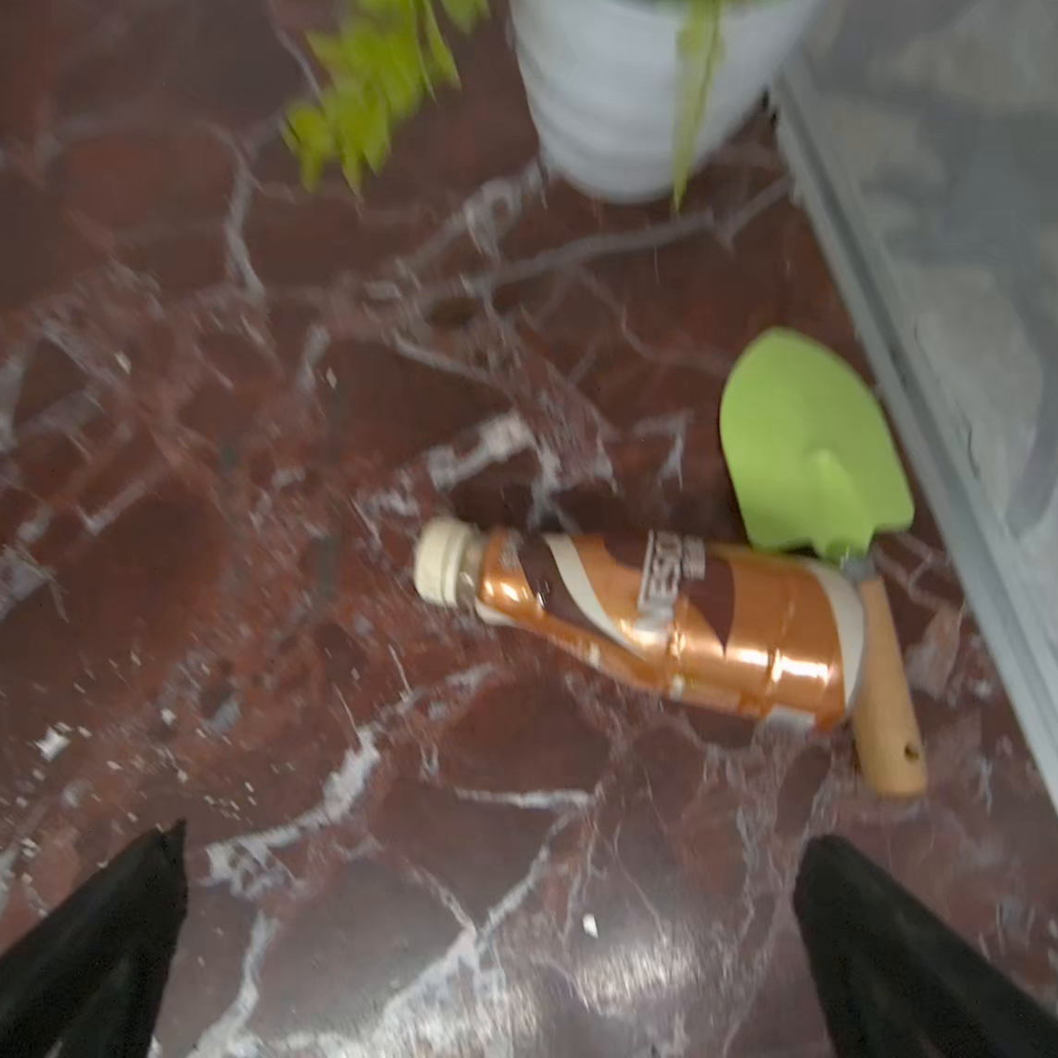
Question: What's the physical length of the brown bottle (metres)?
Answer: 0.16 m

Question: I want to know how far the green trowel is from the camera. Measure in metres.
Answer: 0.27 m

